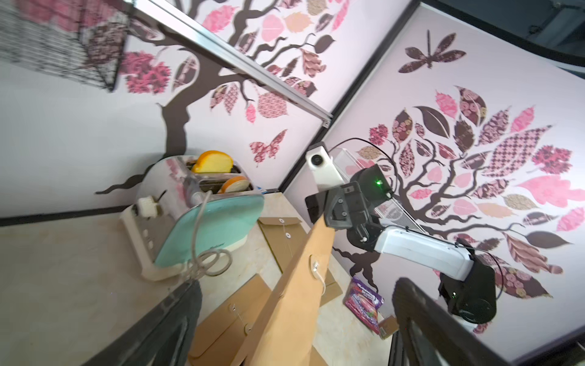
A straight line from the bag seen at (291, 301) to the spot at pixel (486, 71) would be nine hundred thirty-six millimetres long.
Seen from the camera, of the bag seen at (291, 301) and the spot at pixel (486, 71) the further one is the spot at pixel (486, 71).
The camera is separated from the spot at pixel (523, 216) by six hundred forty-five millimetres.
